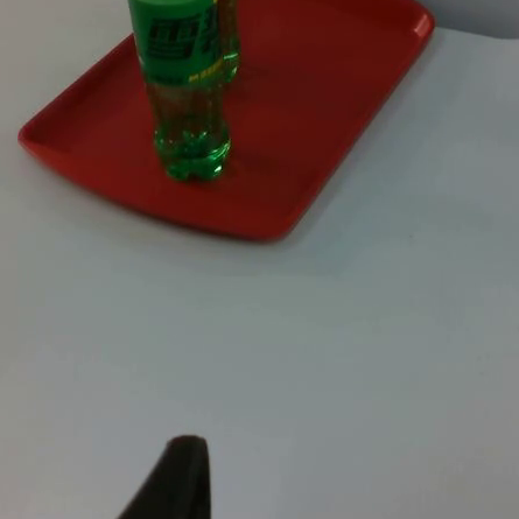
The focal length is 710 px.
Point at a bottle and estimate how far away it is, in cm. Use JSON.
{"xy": [175, 21], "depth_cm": 46.5}
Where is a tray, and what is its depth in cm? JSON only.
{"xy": [325, 53], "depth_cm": 68.2}
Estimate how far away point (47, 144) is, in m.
0.605
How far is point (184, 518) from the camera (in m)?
0.085
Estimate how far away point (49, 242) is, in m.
0.541
